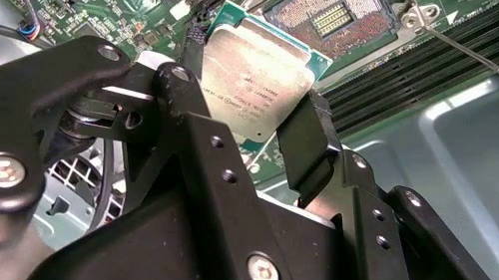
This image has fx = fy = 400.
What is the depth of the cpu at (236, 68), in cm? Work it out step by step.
Real size ≈ 4.3 cm
Endpoints: (203, 48), (296, 105)
Size in the image = √((296 − 203)² + (105 − 48)²) = 109 px
Distance from the camera = focal length × real size / size in the image = 400 × 4.3 / 109 = 15.8 cm
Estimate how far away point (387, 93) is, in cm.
25.0
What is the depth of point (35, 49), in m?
0.25
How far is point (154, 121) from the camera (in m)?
0.12
